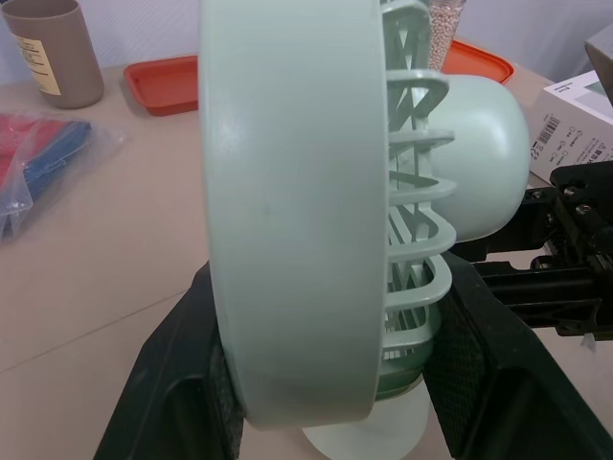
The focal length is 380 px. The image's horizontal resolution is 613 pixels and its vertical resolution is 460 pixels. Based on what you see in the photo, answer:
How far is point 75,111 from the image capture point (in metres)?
0.43

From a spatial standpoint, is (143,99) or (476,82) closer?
(476,82)

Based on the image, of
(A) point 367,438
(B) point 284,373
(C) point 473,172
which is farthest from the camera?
(A) point 367,438

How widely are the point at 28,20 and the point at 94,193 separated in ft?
0.58

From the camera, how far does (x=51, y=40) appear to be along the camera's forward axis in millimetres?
370

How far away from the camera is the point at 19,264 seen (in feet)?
0.94

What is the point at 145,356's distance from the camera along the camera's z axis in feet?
0.20

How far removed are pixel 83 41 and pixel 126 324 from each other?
32.1cm

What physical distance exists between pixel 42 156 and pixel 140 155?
0.283 ft

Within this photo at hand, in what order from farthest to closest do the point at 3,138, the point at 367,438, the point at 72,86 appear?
the point at 72,86
the point at 3,138
the point at 367,438

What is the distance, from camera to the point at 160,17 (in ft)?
1.87

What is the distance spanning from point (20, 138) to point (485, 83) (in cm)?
39.6

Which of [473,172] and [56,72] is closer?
[473,172]

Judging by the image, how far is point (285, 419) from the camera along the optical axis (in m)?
0.07

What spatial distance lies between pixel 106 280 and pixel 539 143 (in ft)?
1.44

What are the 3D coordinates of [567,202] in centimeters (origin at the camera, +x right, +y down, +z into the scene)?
(8.1, -0.8, 11.7)

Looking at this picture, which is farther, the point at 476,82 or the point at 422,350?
the point at 476,82

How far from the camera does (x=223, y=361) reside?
0.06 metres

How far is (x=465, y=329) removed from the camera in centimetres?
6.2

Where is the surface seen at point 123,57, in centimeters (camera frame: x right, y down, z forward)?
(-28.5, -26.1, 57.4)

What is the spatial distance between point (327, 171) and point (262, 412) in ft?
0.14

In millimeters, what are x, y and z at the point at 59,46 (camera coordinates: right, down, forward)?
(-253, -184, 379)

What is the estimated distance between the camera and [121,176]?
364 millimetres
